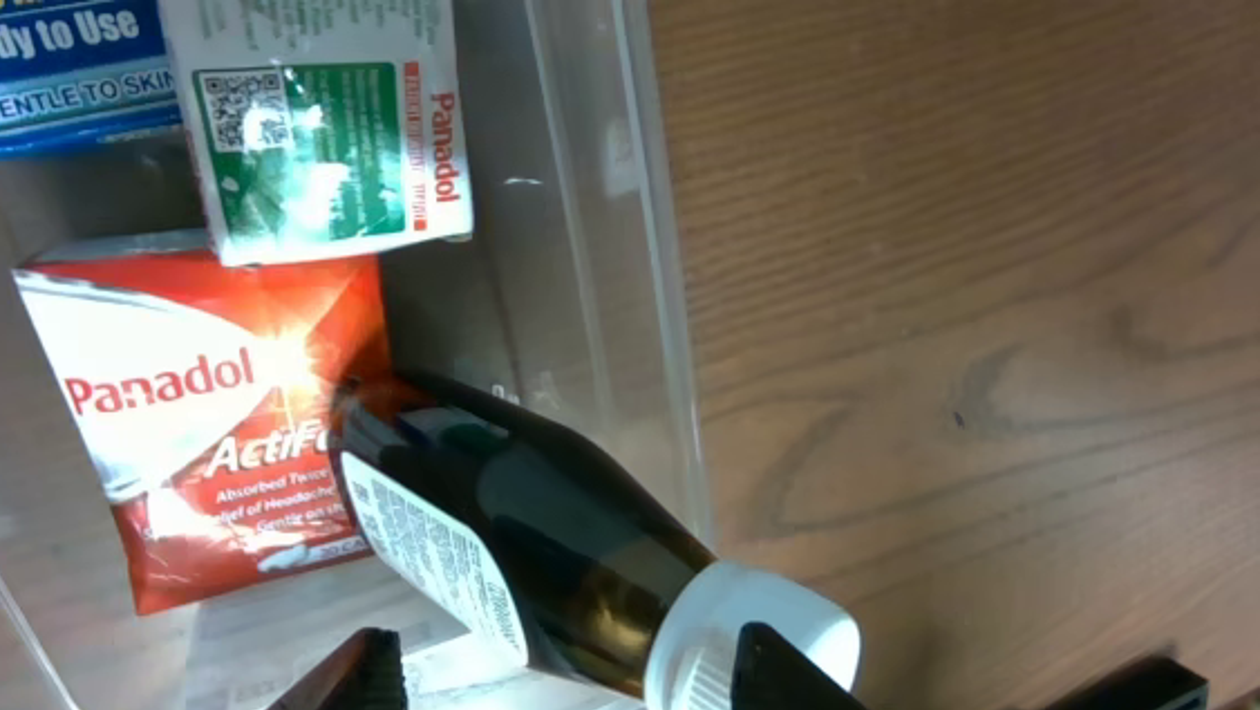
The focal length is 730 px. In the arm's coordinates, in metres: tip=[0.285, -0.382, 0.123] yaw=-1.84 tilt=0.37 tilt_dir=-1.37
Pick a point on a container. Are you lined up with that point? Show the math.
Container: at (39, 697)
Spot straight below the gripper: (471, 530)
Gap right in the image ≈ -0.107 m
Gap up in the image ≈ -0.081 m
Image right, in the arm's axes = (cos(yaw), sin(yaw)) = (cos(-1.84), sin(-1.84)) = (-0.266, -0.964)
Image up, in the arm's axes = (-sin(yaw), cos(yaw)) = (0.964, -0.266)
Move = gap right · image right + gap up · image up = -0.107 · (-0.266, -0.964) + (-0.081) · (0.964, -0.266) = (-0.050, 0.125) m
New position = tip + move = (0.285, -0.382) + (-0.050, 0.125) = (0.235, -0.257) m
Distance to move = √((-0.050)² + 0.125²) = 0.135 m
Lined up (within 0.02 m)? 0.135 ≥ 0.02, so no
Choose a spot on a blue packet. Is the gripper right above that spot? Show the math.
Blue packet: at (39, 75)
Spot straight below the gripper: (471, 530)
Gap right in the image ≈ -0.072 m
Gap up in the image ≈ 0.081 m
Image right, in the arm's axes = (cos(yaw), sin(yaw)) = (cos(-1.84), sin(-1.84)) = (-0.266, -0.964)
Image up, in the arm's axes = (-sin(yaw), cos(yaw)) = (0.964, -0.266)
Move = gap right · image right + gap up · image up = -0.072 · (-0.266, -0.964) + 0.081 · (0.964, -0.266) = (0.097, 0.048) m
New position = tip + move = (0.285, -0.382) + (0.097, 0.048) = (0.382, -0.334) m
Distance to move = √(0.097² + 0.048²) = 0.108 m
Lined up (within 0.02 m)? 0.108 ≥ 0.02, so no
